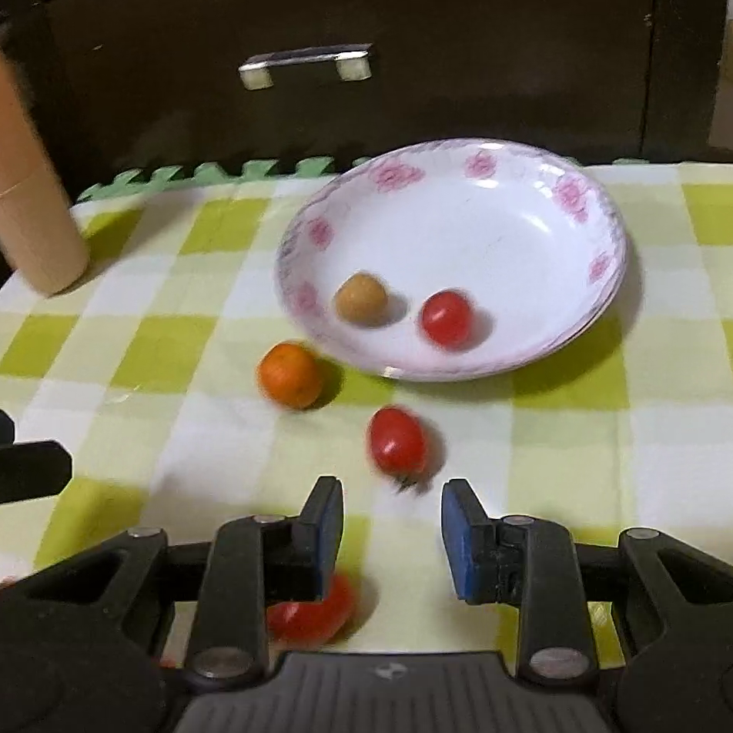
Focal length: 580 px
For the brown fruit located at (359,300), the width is 0.03 meters.
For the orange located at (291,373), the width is 0.03 meters.
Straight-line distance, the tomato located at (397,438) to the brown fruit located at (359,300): 0.08 meters.
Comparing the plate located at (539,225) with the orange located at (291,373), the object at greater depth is the plate.
